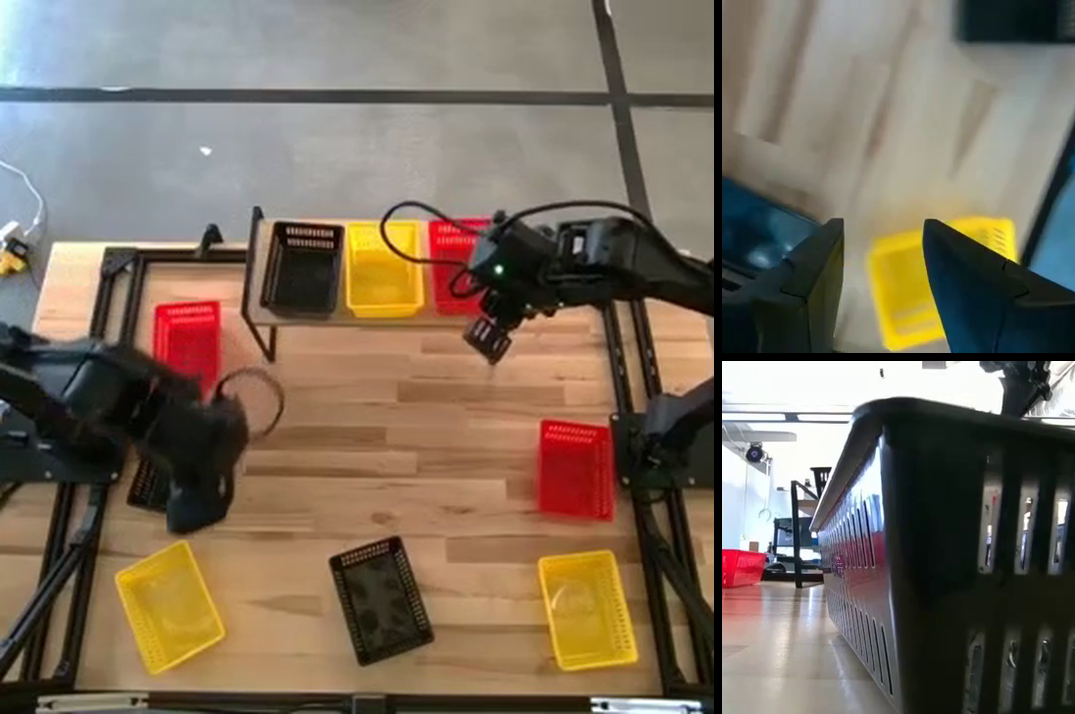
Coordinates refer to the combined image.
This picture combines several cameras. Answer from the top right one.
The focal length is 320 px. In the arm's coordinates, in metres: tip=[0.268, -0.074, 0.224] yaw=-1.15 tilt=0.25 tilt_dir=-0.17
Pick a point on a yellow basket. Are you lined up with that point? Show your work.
Yellow basket: pixel (905, 286)
Spot straight below the gripper: (840, 165)
Offset right in the picture ≈ 0.075 m
Offset up in the picture ≈ -0.143 m
Picture right, in the arm's axes = (cos(yaw), sin(yaw)) = (cos(-1.15), sin(-1.15)) = (0.408, -0.913)
Picture up, in the arm's axes = (-sin(yaw), cos(yaw)) = (0.913, 0.408)
Move = offset right × picture right + offset up × picture up = 0.075 × (0.408, -0.913) + (-0.143) × (0.913, 0.408) = (-0.100, -0.127) m
New position = tip + move = (0.268, -0.074) + (-0.100, -0.127) = (0.168, -0.201) m
Length of the move = √((-0.100)² + (-0.127)²) = 0.162 m
Lined up (within 0.02 m)? 0.162 ≥ 0.02, so no
